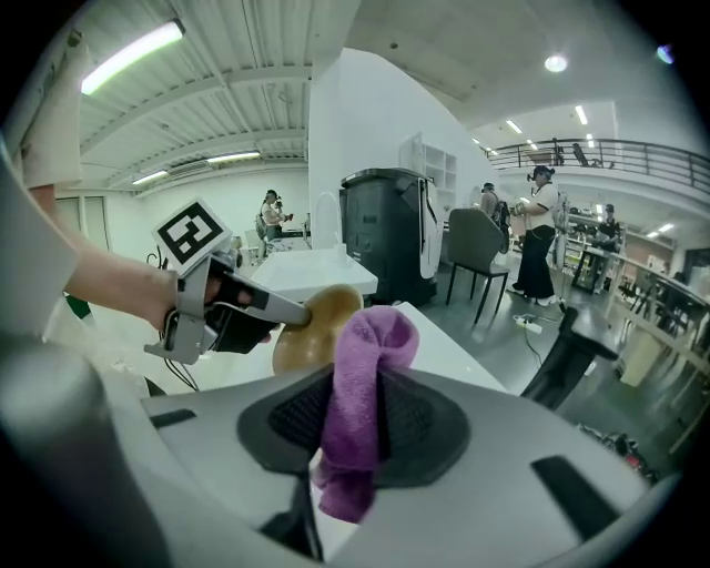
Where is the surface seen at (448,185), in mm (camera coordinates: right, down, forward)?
(1422, -1420, 2170)

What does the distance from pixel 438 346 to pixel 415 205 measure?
3.221 feet

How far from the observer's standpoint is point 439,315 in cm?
118.9

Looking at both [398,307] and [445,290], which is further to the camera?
[445,290]

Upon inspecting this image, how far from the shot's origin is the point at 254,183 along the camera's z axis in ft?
10.14

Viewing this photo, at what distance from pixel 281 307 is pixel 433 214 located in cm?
129.0

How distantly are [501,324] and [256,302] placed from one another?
1.54m

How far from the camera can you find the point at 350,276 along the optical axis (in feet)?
1.94

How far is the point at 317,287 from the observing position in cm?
50.4

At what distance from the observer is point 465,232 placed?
0.97m

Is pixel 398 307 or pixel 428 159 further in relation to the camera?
pixel 428 159

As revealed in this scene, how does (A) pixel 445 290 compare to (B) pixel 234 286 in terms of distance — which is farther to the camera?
(A) pixel 445 290

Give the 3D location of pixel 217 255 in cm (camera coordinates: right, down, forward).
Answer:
(-13.2, -2.2, 13.2)

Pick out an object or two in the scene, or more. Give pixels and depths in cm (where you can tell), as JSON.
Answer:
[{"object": "cloth", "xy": [361, 409]}, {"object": "bowl", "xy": [314, 328], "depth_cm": 19.4}]

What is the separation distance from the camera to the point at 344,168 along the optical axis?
1447 millimetres

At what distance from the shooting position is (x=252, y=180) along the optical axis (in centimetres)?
305.7

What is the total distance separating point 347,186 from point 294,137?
100.28 inches

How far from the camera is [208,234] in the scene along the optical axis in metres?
0.12
